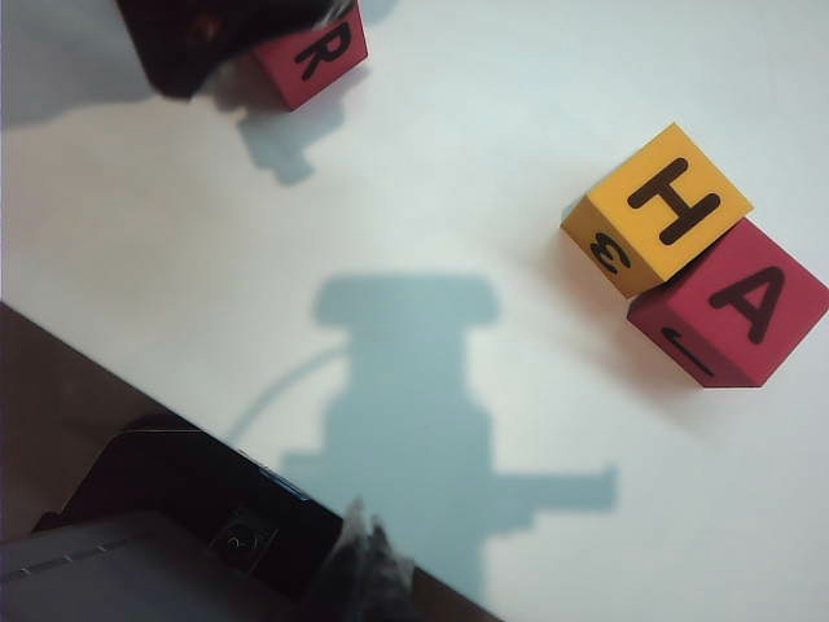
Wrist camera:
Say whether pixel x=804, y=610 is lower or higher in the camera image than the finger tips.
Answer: lower
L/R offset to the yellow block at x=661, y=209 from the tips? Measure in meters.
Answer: right: 0.106 m
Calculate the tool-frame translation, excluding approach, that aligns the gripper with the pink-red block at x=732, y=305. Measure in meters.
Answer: right: 0.133 m / down: 0.044 m
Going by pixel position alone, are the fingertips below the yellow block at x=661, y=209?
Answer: yes
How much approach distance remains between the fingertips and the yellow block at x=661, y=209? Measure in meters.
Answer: approximately 0.174 m
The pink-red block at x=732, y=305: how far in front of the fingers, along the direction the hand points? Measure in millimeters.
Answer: approximately 148 mm
